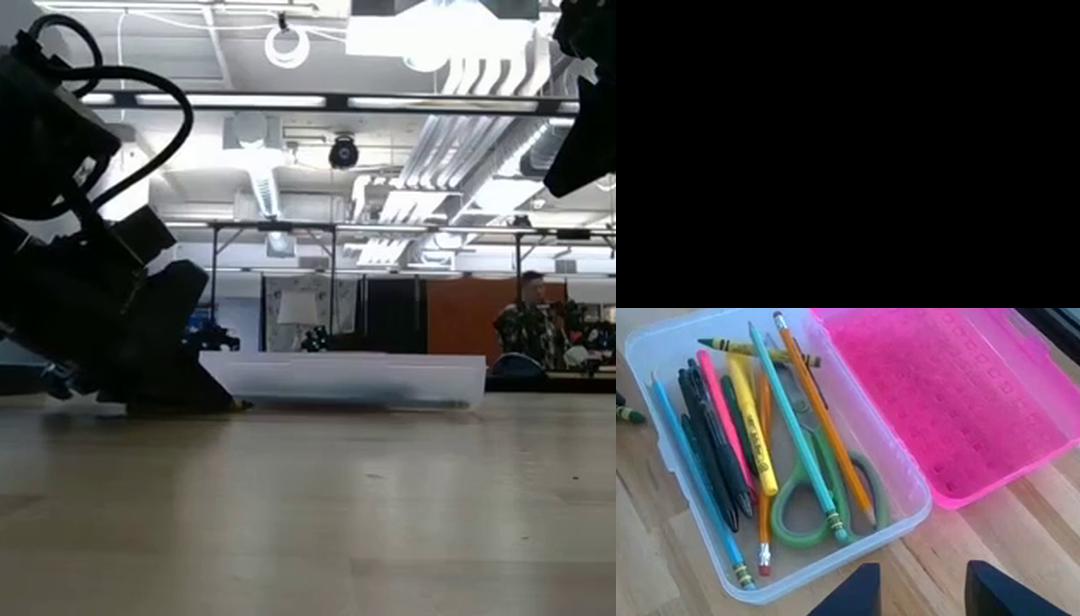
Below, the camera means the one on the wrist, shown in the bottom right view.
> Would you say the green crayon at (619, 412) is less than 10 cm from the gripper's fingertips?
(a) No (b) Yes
(a) No
